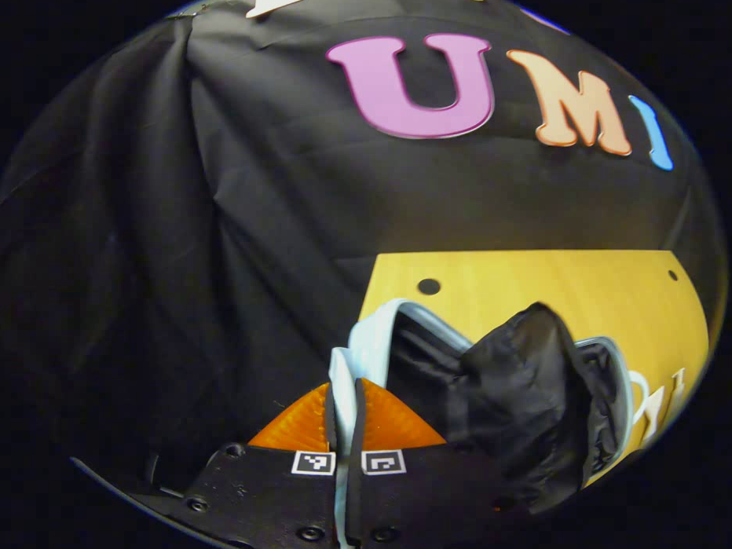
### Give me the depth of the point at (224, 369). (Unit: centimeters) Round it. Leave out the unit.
61

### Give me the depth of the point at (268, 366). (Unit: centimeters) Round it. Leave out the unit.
74

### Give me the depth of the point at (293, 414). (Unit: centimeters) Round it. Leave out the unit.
10

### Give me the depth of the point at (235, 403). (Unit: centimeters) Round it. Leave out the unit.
64

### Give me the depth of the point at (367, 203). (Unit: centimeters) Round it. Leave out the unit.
58

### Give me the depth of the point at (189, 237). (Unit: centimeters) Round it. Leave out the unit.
50

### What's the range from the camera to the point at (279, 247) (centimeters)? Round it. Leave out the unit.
68

